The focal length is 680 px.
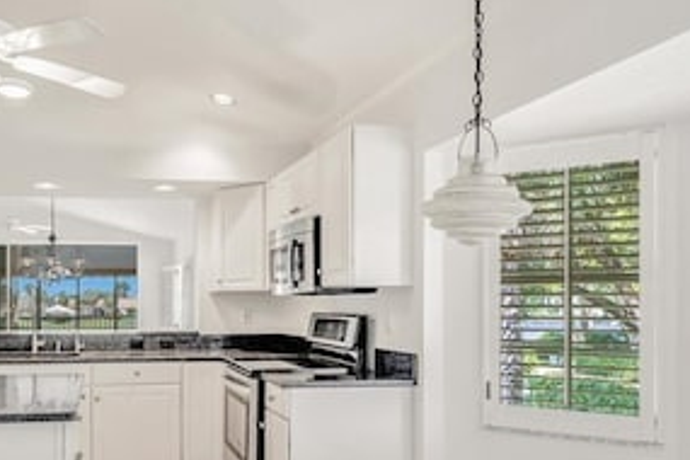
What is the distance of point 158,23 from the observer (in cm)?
311

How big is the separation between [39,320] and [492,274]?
3.60m

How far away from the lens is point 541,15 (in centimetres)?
283

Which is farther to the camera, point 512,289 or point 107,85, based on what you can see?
point 512,289

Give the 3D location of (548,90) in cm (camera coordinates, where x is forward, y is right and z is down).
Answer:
(275, 67, -46)

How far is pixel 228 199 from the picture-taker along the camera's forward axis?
16.6 ft

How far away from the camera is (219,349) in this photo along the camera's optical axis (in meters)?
5.21

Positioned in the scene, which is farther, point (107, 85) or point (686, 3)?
point (107, 85)

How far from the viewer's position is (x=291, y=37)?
3308mm

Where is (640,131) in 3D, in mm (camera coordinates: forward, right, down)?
(3142, 1106, -350)

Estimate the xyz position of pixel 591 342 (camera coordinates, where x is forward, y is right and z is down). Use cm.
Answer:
(313, 99, 50)

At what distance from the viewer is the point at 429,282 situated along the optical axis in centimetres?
338

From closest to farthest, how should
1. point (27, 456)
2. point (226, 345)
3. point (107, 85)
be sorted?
point (27, 456), point (107, 85), point (226, 345)

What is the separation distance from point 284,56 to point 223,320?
2.41 meters

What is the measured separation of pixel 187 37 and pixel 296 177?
1.15 metres

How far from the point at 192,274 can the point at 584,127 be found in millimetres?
3318

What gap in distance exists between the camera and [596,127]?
3.15 meters

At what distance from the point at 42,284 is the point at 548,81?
4.09m

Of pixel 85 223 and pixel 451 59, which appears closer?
pixel 451 59

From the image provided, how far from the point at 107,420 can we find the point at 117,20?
2.63m

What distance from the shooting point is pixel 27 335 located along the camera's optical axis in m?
4.95

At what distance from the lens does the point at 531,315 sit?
326 centimetres

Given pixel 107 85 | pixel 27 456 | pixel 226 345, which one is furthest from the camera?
pixel 226 345
